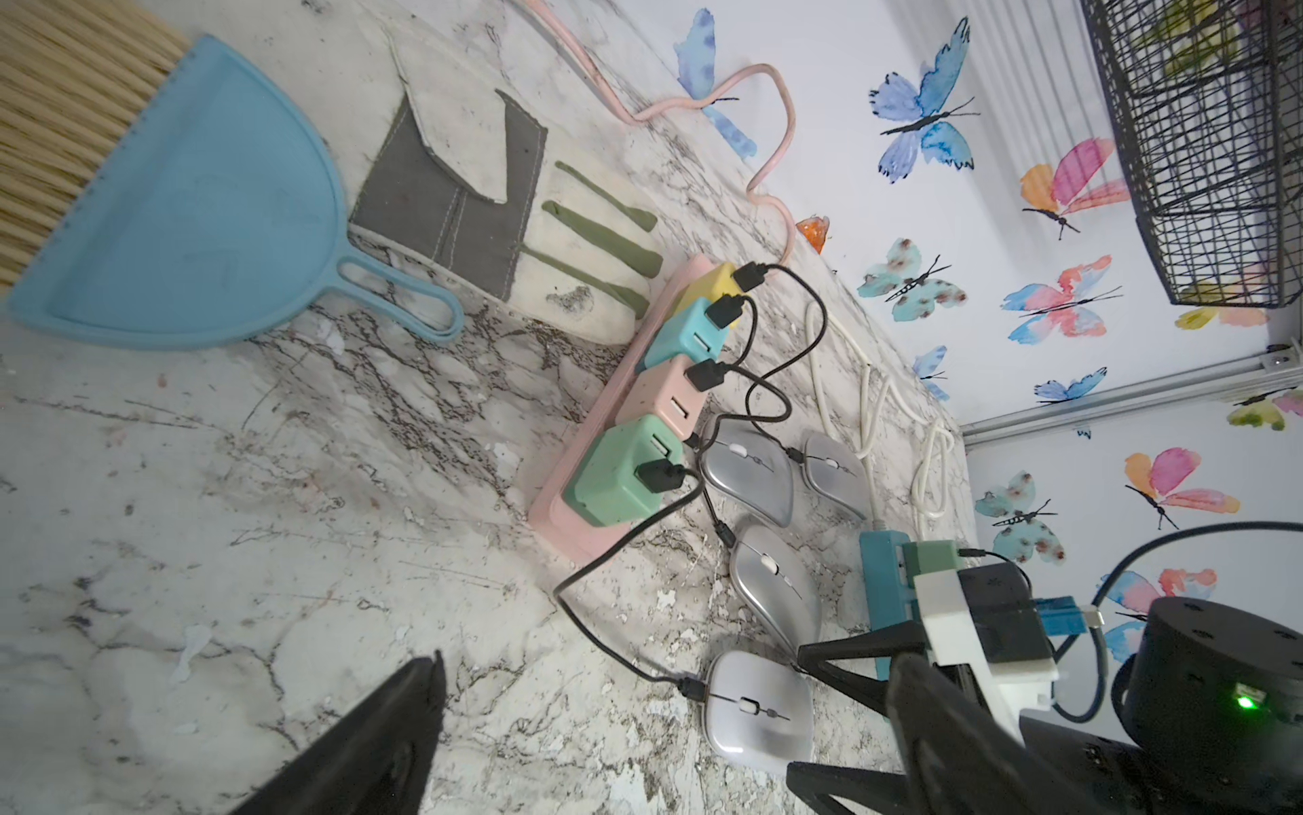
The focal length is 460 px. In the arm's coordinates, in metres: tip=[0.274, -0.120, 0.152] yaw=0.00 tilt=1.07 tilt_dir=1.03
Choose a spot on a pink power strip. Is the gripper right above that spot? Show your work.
Pink power strip: at (577, 538)
Where the gripper would land: (425, 644)
Offset right in the picture ≈ 0.052 m
Offset up in the picture ≈ 0.042 m
Picture right, in the arm's axes = (cos(yaw), sin(yaw)) = (cos(0.00), sin(0.00)) = (1.000, 0.000)
Picture up, in the arm's axes = (-sin(yaw), cos(yaw)) = (0.000, 1.000)
Move = offset right × picture right + offset up × picture up = 0.052 × (1.000, 0.000) + 0.042 × (0.000, 1.000) = (0.052, 0.042) m
Target = tip + move = (0.274, -0.120) + (0.052, 0.042) = (0.326, -0.078) m
Distance to move = √(0.052² + 0.042²) = 0.067 m
Lined up (within 0.02 m)? 0.067 ≥ 0.02, so no
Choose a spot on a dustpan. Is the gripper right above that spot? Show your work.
Dustpan: at (201, 239)
Where the gripper would land: (425, 644)
Offset right in the picture ≈ -0.104 m
Offset up in the picture ≈ 0.129 m
Picture right, in the arm's axes = (cos(yaw), sin(yaw)) = (cos(0.00), sin(0.00)) = (1.000, 0.000)
Picture up, in the arm's axes = (-sin(yaw), cos(yaw)) = (0.000, 1.000)
Move = offset right × picture right + offset up × picture up = -0.104 × (1.000, 0.000) + 0.129 × (0.000, 1.000) = (-0.104, 0.129) m
Target = tip + move = (0.274, -0.120) + (-0.104, 0.129) = (0.170, 0.009) m
Distance to move = √((-0.104)² + 0.129²) = 0.166 m
Lined up (within 0.02 m)? 0.166 ≥ 0.02, so no
